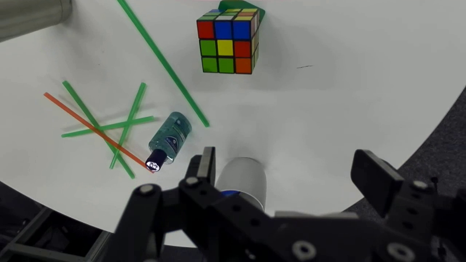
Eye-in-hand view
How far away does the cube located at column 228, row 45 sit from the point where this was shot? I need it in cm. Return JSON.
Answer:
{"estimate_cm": 24.5}
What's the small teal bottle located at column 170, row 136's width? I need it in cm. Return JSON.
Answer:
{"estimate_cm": 4.8}
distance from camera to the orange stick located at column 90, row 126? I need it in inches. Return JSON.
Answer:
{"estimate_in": 19.3}
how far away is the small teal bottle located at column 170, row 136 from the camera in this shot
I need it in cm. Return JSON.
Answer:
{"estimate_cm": 40.3}
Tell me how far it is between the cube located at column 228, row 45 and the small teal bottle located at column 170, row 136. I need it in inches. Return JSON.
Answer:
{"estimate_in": 8.1}
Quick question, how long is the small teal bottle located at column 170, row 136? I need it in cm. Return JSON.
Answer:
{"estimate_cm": 11.5}
